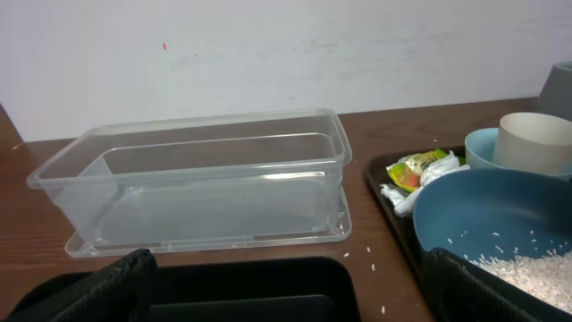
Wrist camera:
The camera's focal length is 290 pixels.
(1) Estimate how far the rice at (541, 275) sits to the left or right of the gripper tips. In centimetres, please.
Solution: I'd say 22.4cm to the right.
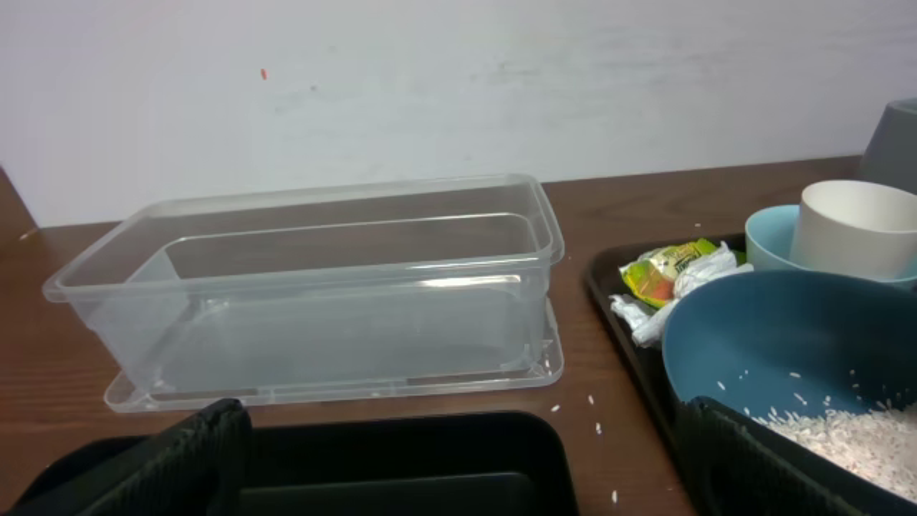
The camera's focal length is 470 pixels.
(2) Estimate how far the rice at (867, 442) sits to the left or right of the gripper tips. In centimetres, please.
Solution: I'd say 22.3cm to the right.
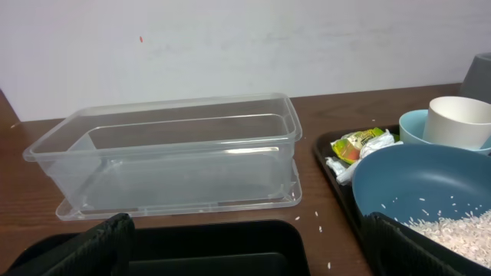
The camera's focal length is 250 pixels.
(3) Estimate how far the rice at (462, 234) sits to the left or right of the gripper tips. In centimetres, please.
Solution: I'd say 22.3cm to the right.
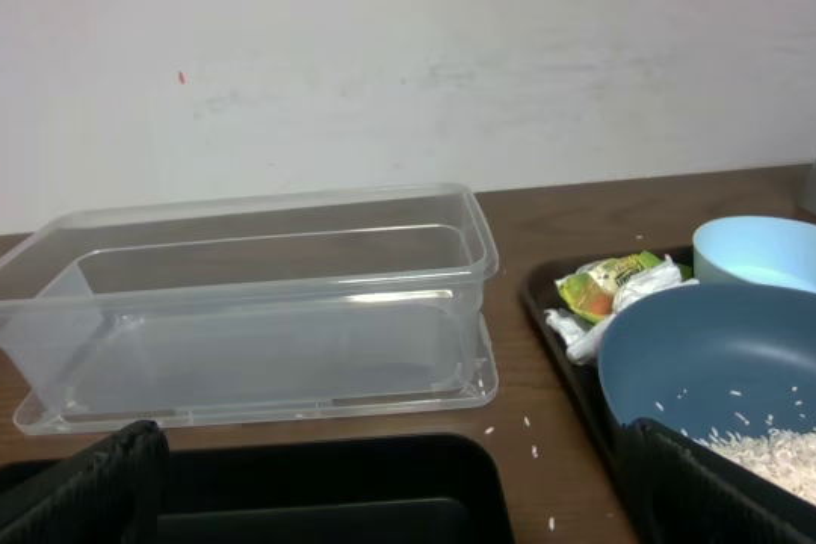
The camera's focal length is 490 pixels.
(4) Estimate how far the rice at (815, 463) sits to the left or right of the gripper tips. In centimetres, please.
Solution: I'd say 22.3cm to the right.
